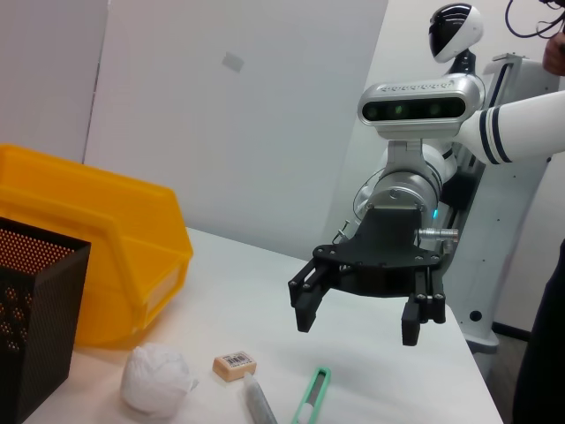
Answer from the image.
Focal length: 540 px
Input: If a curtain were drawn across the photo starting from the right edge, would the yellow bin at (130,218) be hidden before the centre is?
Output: no
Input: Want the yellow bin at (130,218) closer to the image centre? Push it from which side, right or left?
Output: left
